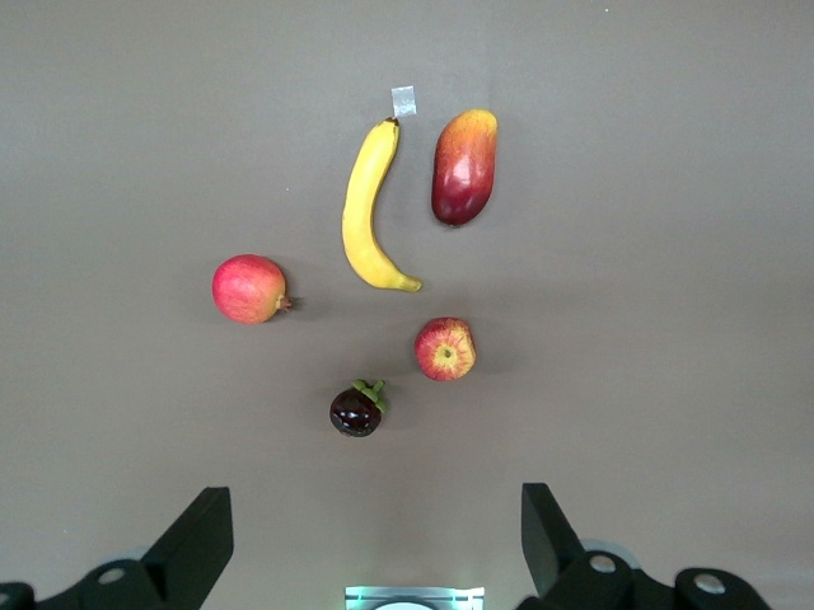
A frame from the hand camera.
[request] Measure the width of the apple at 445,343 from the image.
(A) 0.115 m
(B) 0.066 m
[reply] B
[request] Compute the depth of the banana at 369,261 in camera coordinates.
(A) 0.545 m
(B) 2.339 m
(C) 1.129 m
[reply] A
